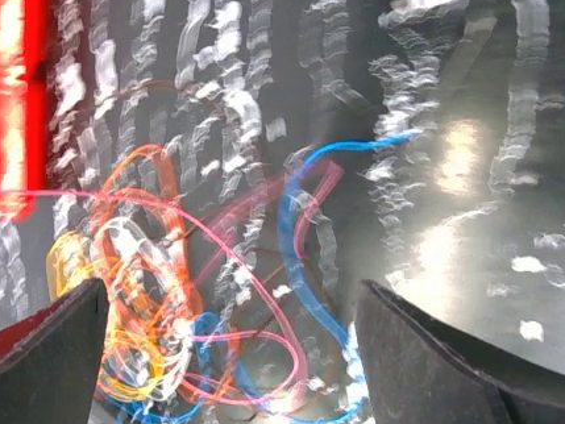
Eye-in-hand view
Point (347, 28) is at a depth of 25.6 cm.
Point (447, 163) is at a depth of 23.7 cm.
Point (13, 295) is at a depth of 56.8 cm.
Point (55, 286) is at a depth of 49.5 cm.
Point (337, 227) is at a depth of 27.8 cm.
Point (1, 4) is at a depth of 38.5 cm.
